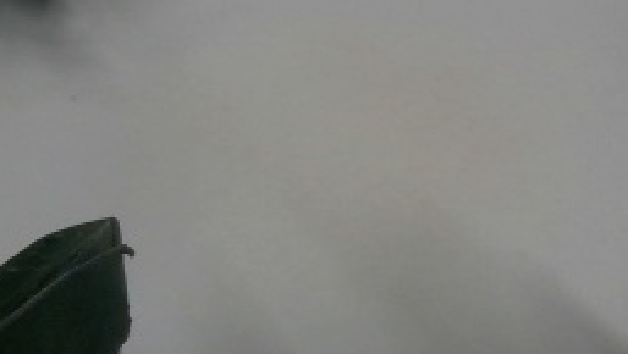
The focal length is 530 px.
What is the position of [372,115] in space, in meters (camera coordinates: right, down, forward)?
(0.025, -0.026, 0.227)

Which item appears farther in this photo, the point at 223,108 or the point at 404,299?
the point at 223,108

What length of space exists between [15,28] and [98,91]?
8.9 centimetres

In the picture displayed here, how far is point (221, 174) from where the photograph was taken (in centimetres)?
21.1

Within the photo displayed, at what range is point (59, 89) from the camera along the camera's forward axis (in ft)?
0.85

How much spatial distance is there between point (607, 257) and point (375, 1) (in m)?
0.18

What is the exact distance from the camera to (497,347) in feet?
0.50

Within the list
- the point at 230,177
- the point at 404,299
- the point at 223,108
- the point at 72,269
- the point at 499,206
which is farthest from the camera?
the point at 223,108

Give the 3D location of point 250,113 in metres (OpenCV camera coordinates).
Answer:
(-0.028, -0.027, 0.235)

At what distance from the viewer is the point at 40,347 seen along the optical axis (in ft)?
0.22

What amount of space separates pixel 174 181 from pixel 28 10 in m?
0.18

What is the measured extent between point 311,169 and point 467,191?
0.197ft

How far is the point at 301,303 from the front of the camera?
0.554ft

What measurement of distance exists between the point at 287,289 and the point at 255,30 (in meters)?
0.16

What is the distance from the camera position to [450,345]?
154mm

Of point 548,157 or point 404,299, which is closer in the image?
point 404,299

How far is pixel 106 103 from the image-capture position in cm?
24.8

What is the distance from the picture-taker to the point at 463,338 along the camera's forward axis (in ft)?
0.51

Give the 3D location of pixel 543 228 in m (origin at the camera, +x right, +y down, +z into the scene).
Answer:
(0.079, 0.018, 0.180)

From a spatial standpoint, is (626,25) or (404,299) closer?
(404,299)

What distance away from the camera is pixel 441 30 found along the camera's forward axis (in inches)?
10.48

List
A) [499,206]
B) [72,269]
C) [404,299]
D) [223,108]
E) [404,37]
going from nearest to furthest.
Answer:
[72,269]
[404,299]
[499,206]
[223,108]
[404,37]
